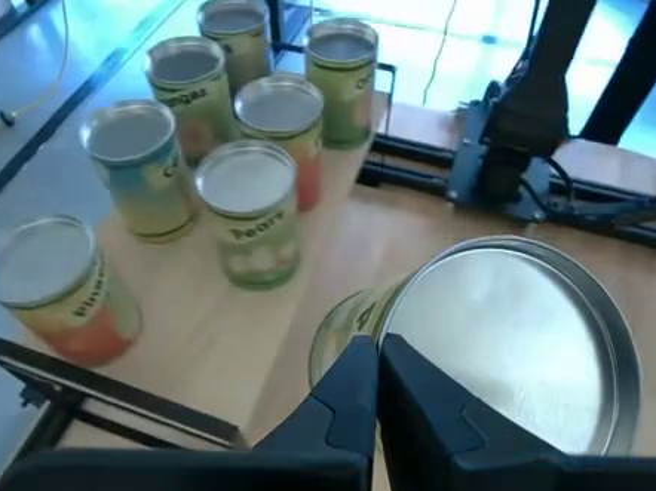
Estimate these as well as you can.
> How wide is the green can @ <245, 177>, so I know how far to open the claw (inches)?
2.4 in
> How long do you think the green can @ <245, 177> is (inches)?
4.4 in
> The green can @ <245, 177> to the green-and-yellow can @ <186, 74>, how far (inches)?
5.6 in
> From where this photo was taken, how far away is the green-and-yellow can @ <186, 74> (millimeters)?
406 mm
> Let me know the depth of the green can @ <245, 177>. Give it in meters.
0.332 m
